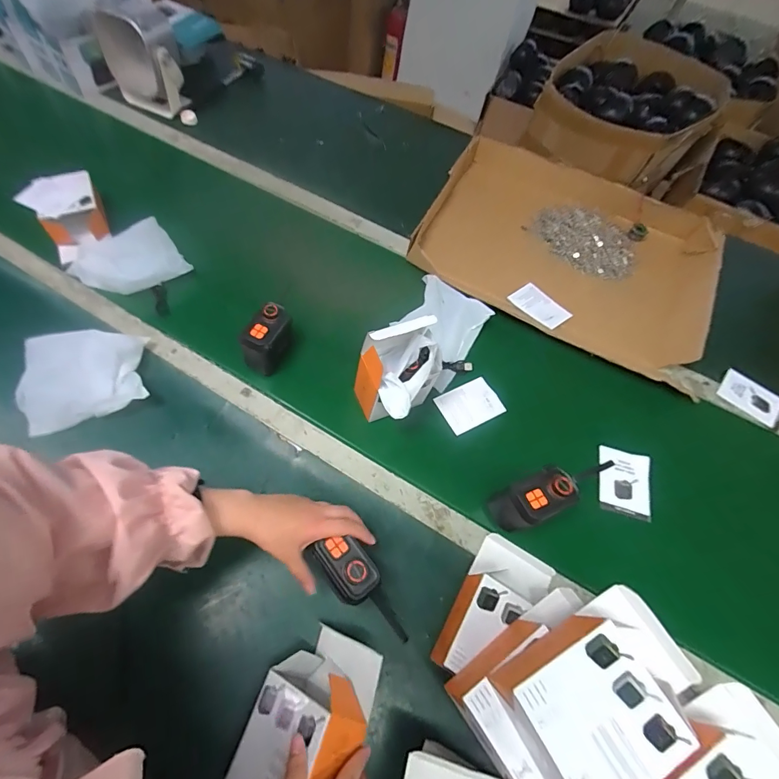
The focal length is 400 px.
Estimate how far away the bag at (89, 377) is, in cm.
60.9
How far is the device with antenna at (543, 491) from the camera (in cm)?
55.1
